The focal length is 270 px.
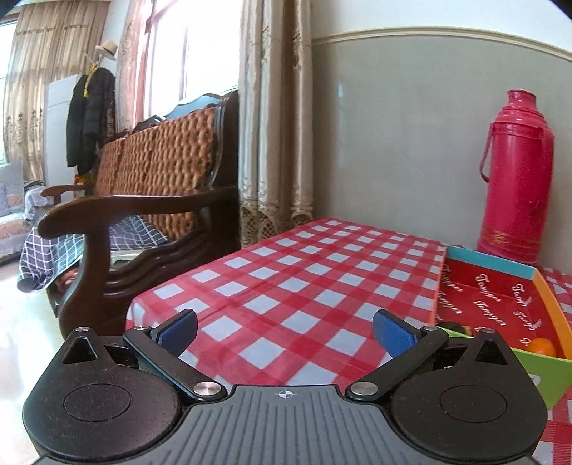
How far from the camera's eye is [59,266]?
586 millimetres

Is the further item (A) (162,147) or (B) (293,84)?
(A) (162,147)

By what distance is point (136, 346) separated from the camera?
3.00 inches

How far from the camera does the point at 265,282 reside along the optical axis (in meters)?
0.362

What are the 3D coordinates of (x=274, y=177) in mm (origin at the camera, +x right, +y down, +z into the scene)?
(-29, -180, 672)

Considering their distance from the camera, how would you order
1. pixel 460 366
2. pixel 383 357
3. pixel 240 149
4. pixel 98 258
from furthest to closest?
1. pixel 240 149
2. pixel 98 258
3. pixel 383 357
4. pixel 460 366

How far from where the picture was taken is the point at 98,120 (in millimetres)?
1447

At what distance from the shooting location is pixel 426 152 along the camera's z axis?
544mm

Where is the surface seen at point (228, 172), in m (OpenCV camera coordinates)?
(-0.175, -0.227, 0.780)

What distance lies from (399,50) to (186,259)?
2.689 ft

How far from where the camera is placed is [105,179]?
57.12 inches

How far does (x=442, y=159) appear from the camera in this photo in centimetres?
52.4

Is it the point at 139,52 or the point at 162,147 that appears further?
the point at 139,52

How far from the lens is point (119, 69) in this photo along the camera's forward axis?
136.3 centimetres

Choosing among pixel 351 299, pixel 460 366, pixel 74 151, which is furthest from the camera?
pixel 74 151

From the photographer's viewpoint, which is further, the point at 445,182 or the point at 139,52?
the point at 139,52

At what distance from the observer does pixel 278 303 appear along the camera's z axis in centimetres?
31.3

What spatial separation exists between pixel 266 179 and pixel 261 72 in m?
0.298

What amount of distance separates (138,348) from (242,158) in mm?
685

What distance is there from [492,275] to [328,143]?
544mm

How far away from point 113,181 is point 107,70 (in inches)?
43.70

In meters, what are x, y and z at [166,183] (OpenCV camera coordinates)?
(-0.442, -0.237, 0.906)

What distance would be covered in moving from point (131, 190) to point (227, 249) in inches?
27.86
